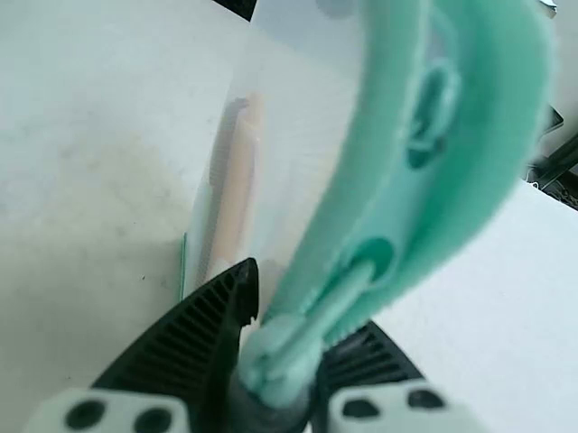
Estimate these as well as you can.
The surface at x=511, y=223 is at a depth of 14.6 inches.
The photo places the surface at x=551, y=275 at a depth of 14.0 inches.
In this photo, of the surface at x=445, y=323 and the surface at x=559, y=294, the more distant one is the surface at x=559, y=294.
